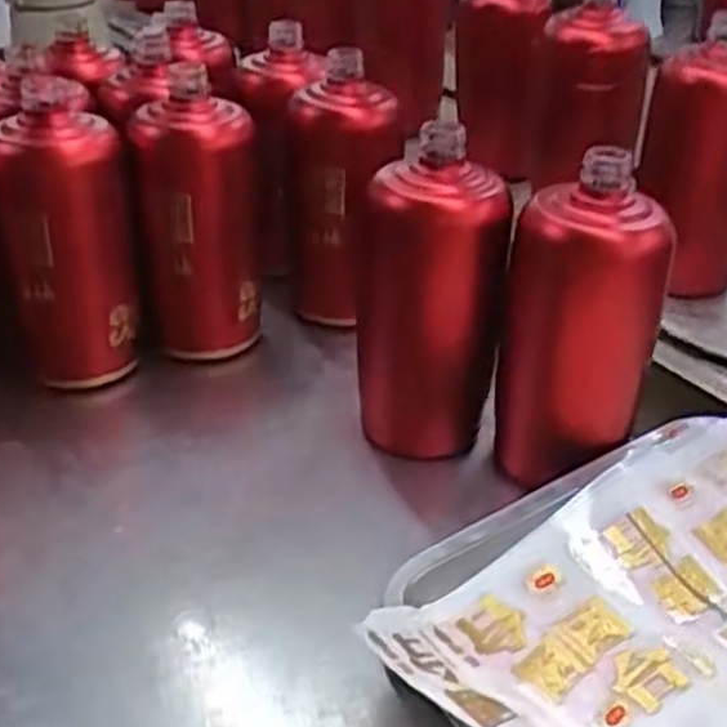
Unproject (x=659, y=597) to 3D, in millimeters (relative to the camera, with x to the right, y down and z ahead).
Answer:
(145, 115, 471)

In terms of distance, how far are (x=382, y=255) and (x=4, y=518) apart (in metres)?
0.254

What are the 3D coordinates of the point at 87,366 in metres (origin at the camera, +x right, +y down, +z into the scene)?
(-0.178, 0.002, 0.628)

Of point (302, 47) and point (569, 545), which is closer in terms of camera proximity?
point (569, 545)

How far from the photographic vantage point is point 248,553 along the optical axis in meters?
0.502

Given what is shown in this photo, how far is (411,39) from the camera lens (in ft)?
3.278

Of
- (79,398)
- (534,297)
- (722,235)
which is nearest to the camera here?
(534,297)

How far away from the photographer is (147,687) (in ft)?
1.418

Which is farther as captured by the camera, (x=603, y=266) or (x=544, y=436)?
(x=544, y=436)

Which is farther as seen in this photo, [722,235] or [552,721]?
[722,235]

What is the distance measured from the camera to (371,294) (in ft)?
1.895

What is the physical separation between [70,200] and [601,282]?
323 millimetres

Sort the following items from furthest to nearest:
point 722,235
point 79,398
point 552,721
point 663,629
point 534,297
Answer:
point 722,235
point 79,398
point 534,297
point 663,629
point 552,721

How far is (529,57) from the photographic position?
810 mm

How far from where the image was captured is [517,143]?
837 millimetres

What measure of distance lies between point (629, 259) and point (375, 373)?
0.568 feet

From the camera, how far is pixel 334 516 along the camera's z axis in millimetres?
529

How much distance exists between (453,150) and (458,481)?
190 mm

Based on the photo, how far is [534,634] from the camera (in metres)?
0.452

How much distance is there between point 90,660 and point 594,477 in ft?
0.881

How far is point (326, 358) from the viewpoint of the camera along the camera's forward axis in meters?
0.680

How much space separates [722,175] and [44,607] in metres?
0.515

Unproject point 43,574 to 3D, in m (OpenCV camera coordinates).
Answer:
(-0.162, 0.107, 0.497)
